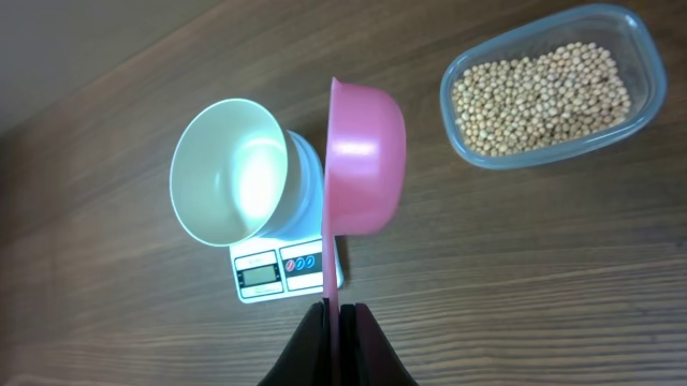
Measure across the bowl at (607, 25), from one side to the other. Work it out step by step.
Real span ≈ 12.2 cm
Edges: (529, 23), (573, 156)
Span in pixels = sqrt((573 - 529)^2 + (156 - 23)^2) = 140 px
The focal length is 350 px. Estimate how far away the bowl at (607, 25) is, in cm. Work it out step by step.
Distance from the camera = focal length * real span / span in pixels = 350 * 12.2 / 140 = 30.5 cm
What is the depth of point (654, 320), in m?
0.30
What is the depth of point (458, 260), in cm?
36.8
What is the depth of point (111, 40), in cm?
61.4
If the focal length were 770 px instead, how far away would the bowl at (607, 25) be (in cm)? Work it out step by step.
Distance from the camera = focal length * real span / span in pixels = 770 * 12.2 / 140 = 67.1 cm
